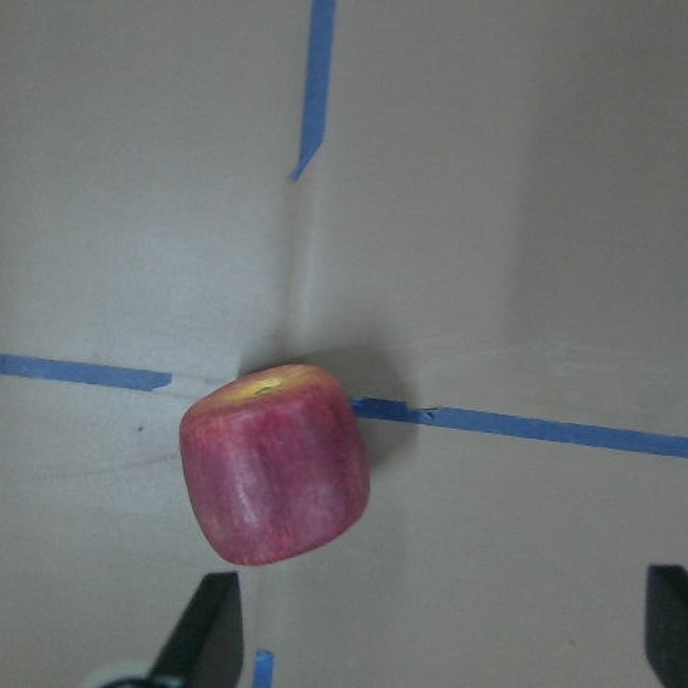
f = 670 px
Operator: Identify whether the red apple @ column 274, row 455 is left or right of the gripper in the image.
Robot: left
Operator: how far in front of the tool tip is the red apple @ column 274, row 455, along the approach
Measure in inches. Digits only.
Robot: 3.6
